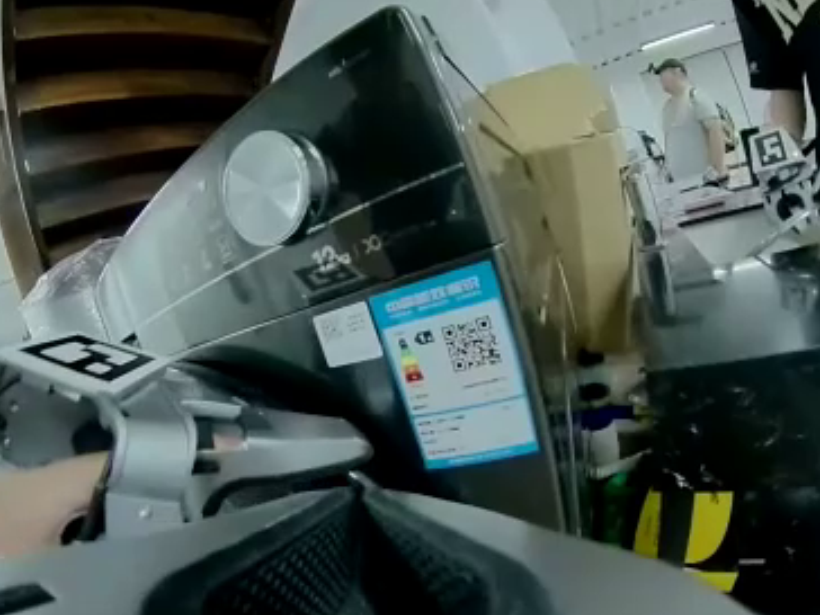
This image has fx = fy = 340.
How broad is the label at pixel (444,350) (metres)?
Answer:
0.066
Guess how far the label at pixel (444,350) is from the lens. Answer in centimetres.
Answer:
17.1
